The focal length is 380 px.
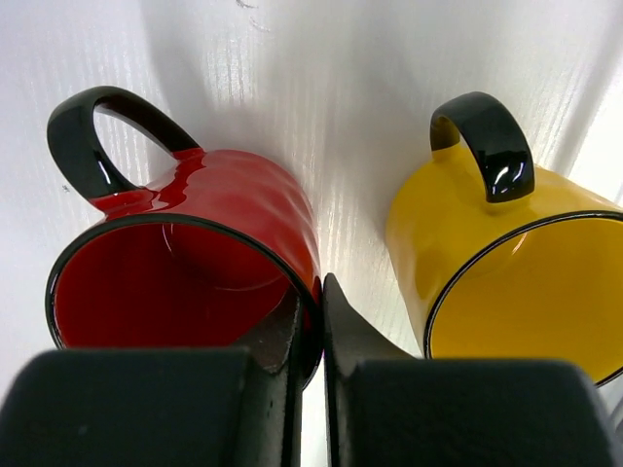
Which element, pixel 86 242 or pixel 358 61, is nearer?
pixel 86 242

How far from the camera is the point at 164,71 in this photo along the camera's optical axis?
16.4cm

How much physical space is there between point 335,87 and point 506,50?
0.250 feet

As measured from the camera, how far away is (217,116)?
17.3 centimetres

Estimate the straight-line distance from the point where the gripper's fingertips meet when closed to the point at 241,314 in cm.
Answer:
5.2

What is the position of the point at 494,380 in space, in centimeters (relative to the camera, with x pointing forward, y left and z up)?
(3.3, -1.5, -1.3)

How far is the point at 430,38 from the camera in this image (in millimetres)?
161

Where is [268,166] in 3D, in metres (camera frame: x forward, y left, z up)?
(0.173, 0.022, 0.031)

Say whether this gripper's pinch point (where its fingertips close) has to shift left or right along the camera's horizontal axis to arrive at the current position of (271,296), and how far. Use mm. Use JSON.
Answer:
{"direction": "left", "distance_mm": 21}

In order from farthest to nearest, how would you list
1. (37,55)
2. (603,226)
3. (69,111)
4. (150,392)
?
(37,55) → (603,226) → (69,111) → (150,392)

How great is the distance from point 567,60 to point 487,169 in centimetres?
10.0

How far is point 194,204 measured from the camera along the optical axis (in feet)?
0.378

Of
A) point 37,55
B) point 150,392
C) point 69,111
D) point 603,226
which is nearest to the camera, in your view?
point 150,392

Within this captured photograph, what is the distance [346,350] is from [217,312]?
0.118 m

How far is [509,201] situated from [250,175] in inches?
3.72

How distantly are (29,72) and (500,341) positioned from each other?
24.1 cm

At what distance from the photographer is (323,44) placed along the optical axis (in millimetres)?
161

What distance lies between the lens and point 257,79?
6.56 inches

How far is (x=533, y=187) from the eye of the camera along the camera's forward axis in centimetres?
11.6

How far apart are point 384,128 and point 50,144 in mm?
131

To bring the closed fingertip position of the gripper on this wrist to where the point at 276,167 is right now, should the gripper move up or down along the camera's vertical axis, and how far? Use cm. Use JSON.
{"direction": "up", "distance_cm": 5.0}

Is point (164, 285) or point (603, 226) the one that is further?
point (164, 285)

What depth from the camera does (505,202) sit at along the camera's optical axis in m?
0.122

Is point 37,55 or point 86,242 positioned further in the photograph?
point 37,55

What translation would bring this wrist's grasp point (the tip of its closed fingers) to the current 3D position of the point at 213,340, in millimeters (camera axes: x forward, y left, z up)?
(20, 44, -28)

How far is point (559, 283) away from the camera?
17.5 centimetres

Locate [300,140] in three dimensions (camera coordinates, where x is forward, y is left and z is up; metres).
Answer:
(0.180, 0.008, 0.045)
